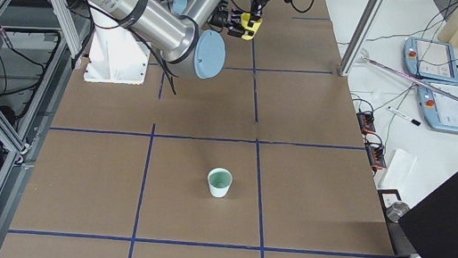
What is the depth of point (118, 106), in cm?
133.8
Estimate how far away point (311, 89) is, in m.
1.398
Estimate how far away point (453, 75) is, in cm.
156.3
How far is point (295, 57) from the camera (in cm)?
151.5
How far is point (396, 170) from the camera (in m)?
1.270
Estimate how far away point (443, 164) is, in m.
1.303
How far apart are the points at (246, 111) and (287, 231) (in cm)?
50.9
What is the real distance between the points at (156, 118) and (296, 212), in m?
0.627
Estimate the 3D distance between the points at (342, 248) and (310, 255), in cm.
10.5
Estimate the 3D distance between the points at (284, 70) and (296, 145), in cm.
40.3
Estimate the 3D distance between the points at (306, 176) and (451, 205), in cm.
42.7
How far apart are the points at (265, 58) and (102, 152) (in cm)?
84.1
